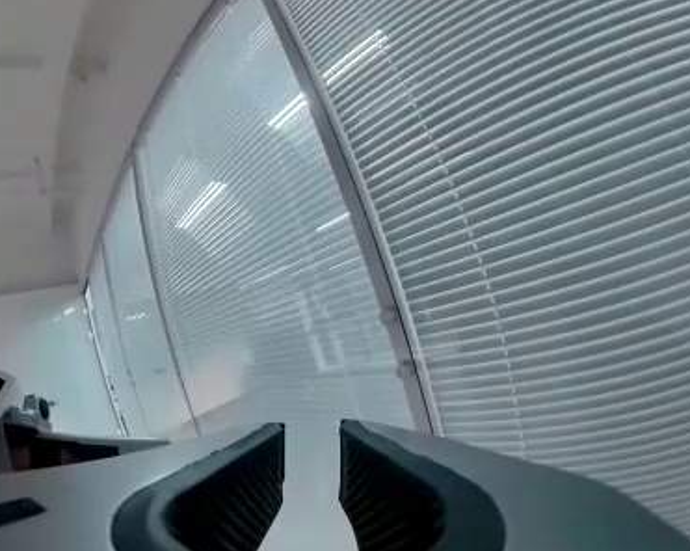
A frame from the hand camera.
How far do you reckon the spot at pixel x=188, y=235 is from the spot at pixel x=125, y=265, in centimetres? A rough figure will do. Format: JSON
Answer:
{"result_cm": 95}
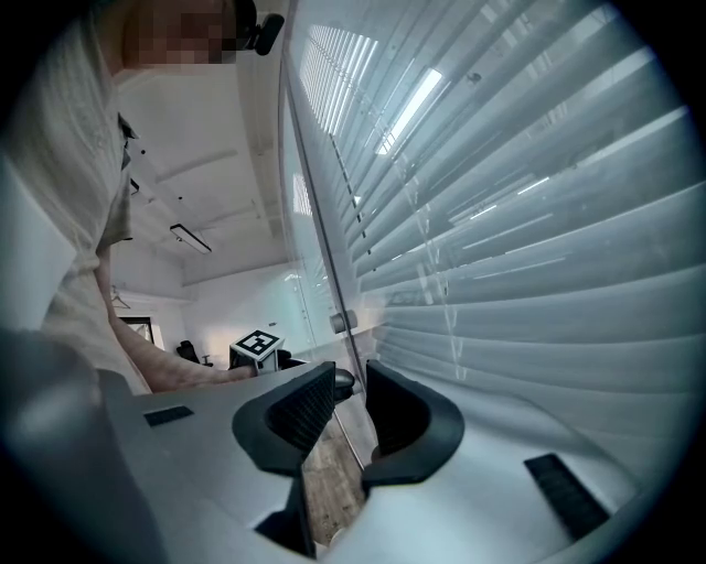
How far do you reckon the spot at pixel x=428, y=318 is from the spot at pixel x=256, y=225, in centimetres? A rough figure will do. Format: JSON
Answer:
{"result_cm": 404}
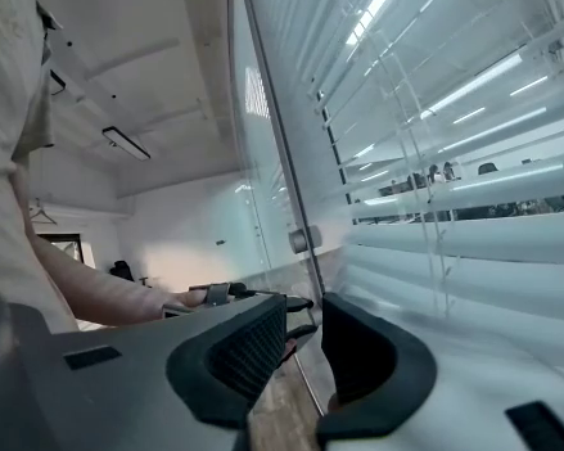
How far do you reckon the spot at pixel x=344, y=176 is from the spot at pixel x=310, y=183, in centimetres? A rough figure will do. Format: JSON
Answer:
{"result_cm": 6}
